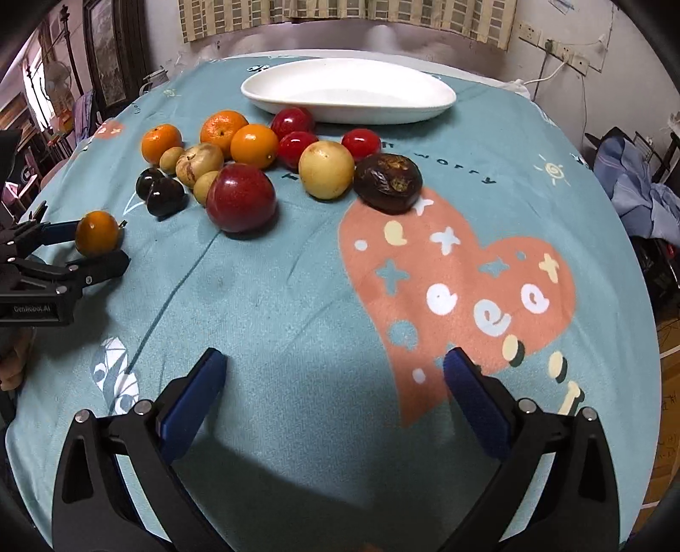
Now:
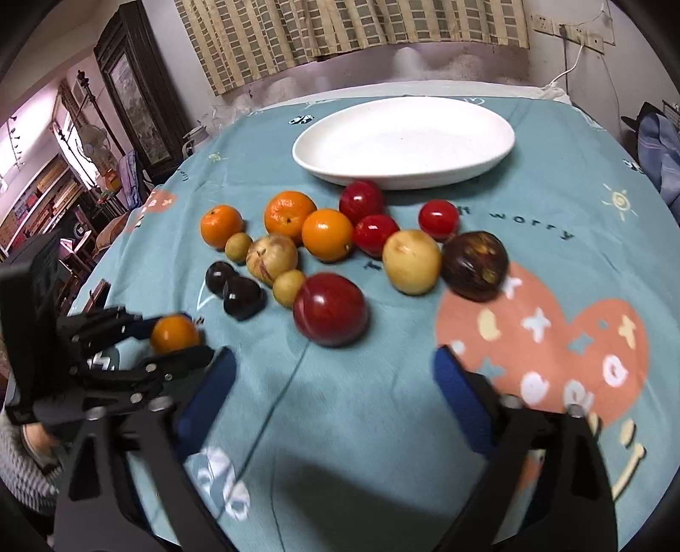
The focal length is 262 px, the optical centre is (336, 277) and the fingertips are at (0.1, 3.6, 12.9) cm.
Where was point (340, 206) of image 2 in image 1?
[272, 126]
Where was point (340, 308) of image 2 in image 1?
[249, 195]
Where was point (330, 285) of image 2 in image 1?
[244, 170]
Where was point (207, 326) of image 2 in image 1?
[128, 227]
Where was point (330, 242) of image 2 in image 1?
[254, 151]
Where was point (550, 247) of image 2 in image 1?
[469, 186]
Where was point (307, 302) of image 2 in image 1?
[219, 186]
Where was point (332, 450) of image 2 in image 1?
[223, 335]
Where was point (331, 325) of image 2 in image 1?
[238, 211]
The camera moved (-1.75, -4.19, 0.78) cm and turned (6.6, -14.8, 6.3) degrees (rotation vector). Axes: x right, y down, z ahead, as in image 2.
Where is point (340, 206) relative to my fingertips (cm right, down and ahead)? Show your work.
In image 1: (272, 126)
Lens distortion: too large to triangulate
Depth: about 19.9 cm
Right of the camera = (x - centre x) * depth / focal length = (340 - 336) * 19.9 / 262 = 0.3 cm
Down from the camera = (y - centre y) * depth / focal length = (206 - 277) * 19.9 / 262 = -5.4 cm
From the fingertips = (right, down, depth) - fingertips = (0.3, -5.4, 19.9) - (0.1, 3.6, 12.9) = (0.2, -9.0, 7.0) cm
Is that point where the fingertips would close? no
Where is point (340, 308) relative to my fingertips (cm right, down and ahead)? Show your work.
In image 1: (249, 195)
Lens distortion: too large to triangulate
Depth: about 13.0 cm
Right of the camera = (x - centre x) * depth / focal length = (340 - 336) * 13.0 / 262 = 0.2 cm
Down from the camera = (y - centre y) * depth / focal length = (308 - 277) * 13.0 / 262 = 1.5 cm
From the fingertips = (right, down, depth) - fingertips = (0.2, 1.5, 13.0) - (0.1, 3.6, 12.9) = (0.1, -2.1, 0.1) cm
Is that point where the fingertips would close? no
